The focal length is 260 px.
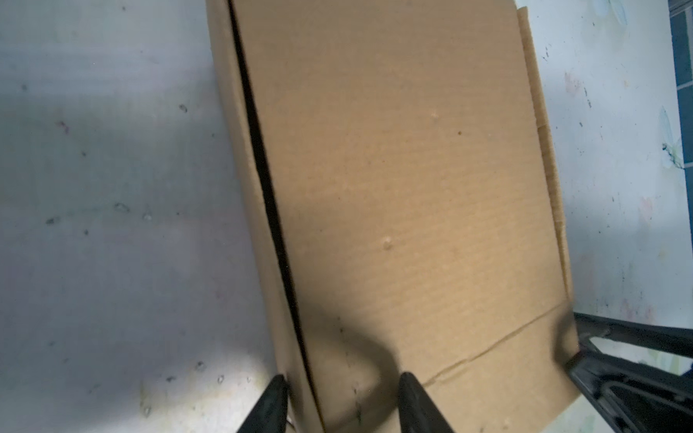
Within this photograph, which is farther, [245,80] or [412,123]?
[412,123]

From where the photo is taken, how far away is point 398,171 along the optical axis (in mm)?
102

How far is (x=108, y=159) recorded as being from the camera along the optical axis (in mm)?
107

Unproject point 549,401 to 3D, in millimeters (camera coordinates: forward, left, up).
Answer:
(127, -102, -87)

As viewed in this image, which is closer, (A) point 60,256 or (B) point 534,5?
(A) point 60,256

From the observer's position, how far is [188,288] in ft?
0.368

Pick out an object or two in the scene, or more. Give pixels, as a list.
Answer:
- dark slit [269,206]

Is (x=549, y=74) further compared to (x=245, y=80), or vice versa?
(x=549, y=74)

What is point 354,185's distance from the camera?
9.3cm

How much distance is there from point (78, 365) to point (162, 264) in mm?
44

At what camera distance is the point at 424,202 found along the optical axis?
10.6cm

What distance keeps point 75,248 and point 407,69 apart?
14.6cm

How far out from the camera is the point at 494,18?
0.138m

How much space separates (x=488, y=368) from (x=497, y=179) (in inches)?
3.14

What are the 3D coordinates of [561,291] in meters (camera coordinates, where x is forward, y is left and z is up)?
(0.139, -0.114, -0.038)

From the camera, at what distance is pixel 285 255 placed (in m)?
0.081

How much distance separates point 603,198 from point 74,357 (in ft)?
1.429

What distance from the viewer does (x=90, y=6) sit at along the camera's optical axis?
111mm
